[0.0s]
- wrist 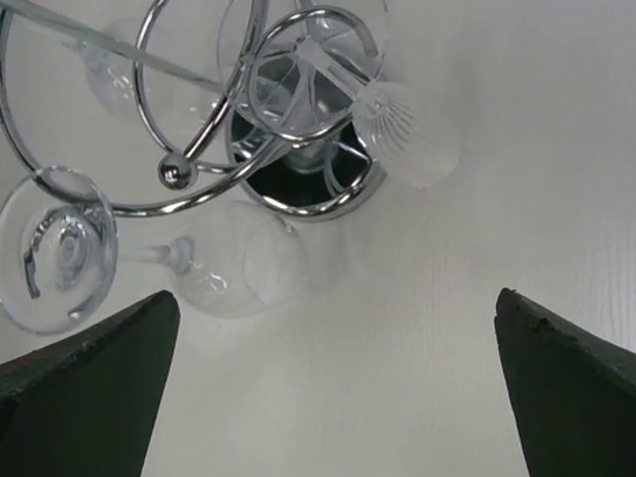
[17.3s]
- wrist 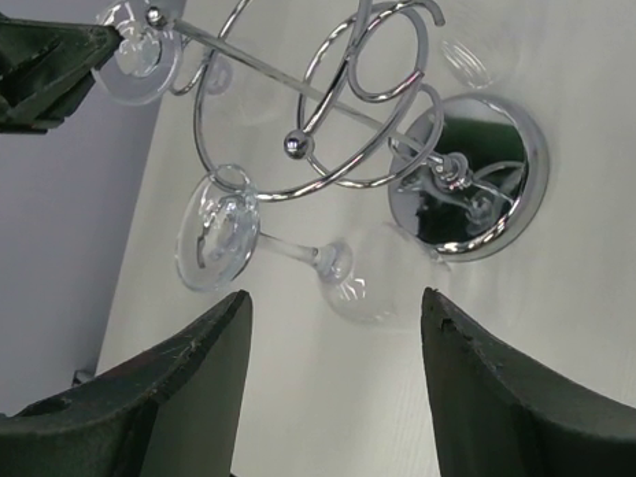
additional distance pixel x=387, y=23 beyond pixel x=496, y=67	0.104 m.
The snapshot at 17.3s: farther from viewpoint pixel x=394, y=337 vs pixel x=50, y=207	Pixel x=50, y=207.
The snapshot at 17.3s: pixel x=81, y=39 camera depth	0.345 m.
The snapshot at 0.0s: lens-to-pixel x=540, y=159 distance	0.379 m.
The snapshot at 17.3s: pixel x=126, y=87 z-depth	0.354 m.
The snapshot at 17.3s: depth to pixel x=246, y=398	0.610 m.
